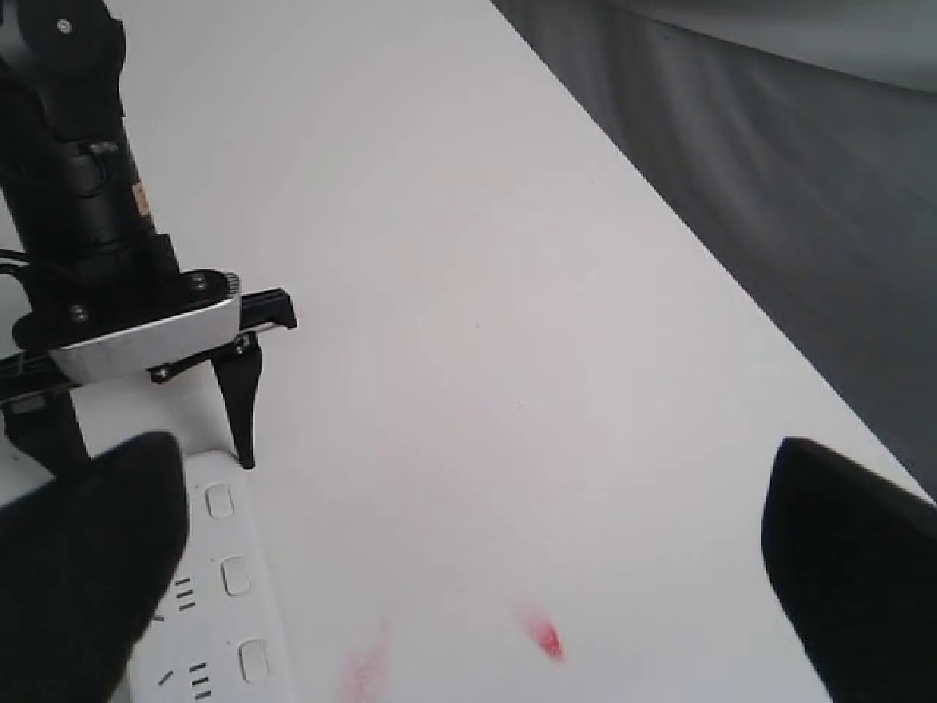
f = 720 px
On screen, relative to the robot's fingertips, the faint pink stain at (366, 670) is lower.
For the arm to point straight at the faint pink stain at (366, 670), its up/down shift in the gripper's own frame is 23.4 centimeters down.
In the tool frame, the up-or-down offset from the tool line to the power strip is 19.9 centimeters down.
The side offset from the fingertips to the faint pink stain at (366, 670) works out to 5.3 centimeters left.
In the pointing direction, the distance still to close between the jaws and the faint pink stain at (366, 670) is 19.7 centimeters.
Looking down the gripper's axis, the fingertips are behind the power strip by 18.0 centimeters.
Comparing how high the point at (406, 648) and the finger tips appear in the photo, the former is lower.
